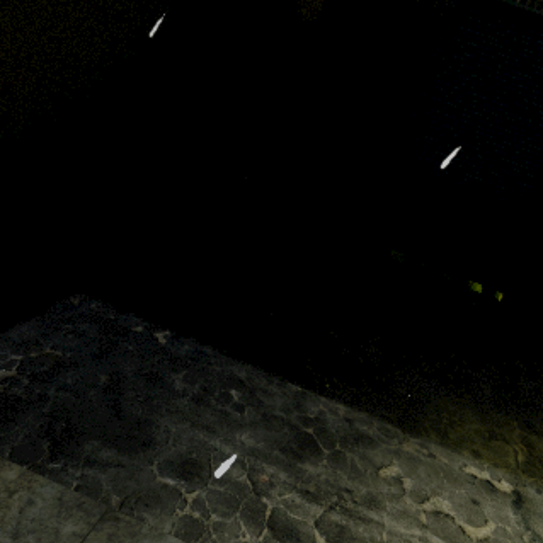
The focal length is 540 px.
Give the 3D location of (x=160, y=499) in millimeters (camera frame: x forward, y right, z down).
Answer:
(3716, -638, 1364)

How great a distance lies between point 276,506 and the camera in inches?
153

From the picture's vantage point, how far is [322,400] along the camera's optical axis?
5.08 meters

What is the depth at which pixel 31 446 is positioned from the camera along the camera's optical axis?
3828 mm

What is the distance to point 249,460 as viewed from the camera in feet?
13.8

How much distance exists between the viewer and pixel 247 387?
4.96 m

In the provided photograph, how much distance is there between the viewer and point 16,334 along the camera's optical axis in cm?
477

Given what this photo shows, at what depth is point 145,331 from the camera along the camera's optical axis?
530 centimetres

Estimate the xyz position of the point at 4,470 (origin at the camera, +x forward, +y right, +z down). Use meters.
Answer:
(2.99, -1.25, 0.92)

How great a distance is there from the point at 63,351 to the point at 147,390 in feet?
2.49

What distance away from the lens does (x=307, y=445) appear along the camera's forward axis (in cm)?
450

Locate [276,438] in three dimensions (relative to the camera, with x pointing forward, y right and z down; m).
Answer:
(4.48, 0.08, 1.25)

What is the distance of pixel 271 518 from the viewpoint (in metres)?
3.80
